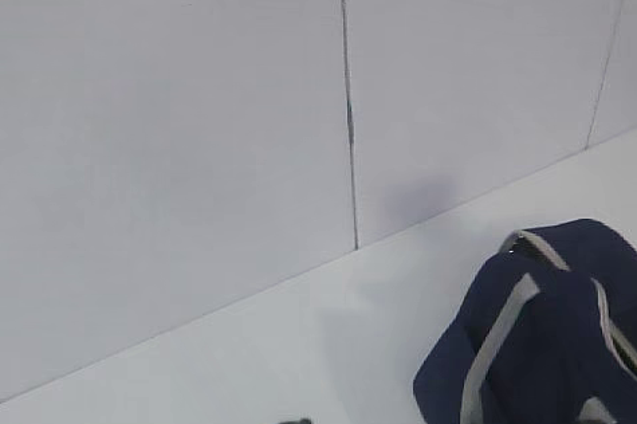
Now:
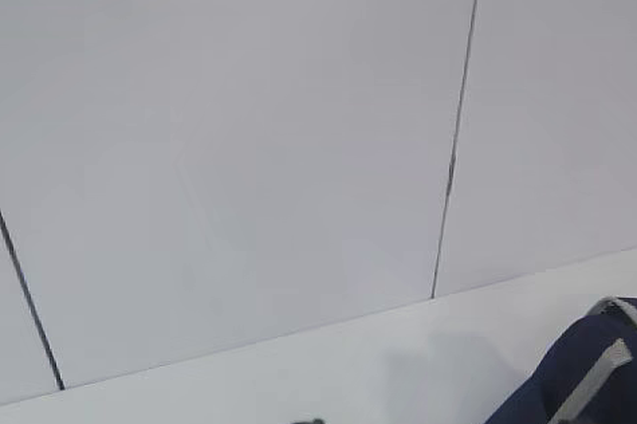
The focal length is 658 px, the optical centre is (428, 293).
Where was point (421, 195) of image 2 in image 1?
[325, 150]
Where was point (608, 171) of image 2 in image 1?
[509, 95]
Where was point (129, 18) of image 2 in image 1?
out of view
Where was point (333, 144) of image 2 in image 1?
[221, 113]
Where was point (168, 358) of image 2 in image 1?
[95, 355]
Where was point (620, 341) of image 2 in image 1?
[527, 275]
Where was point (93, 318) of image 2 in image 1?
[5, 330]
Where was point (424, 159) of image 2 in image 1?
[320, 113]
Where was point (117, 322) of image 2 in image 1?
[32, 329]
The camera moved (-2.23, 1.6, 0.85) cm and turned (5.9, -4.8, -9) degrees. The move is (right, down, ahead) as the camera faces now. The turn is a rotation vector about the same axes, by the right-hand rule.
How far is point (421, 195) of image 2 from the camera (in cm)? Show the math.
In image 1: (325, 150)
Lens distortion: small
Corrected for the turn = (325, 150) rotated by (-5.9, 4.8, 9) degrees = (400, 211)
Parallax in x = 400 - 421 = -21 px
Pixels from centre = 400 - 428 = -28 px
Depth = (focal length * move right - pixels from centre * move ahead) / parallax = (658 * (-2.23) - (-28) * 0.85) / (-21) = (-1467.34 - (-23.8)) / (-21) = -1443.54 / (-21) = 68.7 cm
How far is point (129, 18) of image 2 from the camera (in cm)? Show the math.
In image 1: out of view, so can't triangulate
Depth by eye: about 44.8 cm
